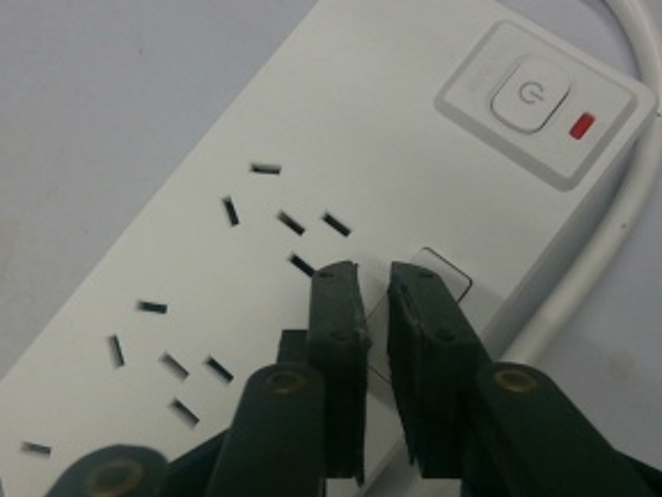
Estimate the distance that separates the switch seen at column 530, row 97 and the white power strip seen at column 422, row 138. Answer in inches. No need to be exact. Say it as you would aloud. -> One inch.
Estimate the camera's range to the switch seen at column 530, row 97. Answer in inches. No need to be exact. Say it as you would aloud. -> Five inches.
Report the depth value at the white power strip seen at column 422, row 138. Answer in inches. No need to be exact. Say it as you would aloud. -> Five inches.
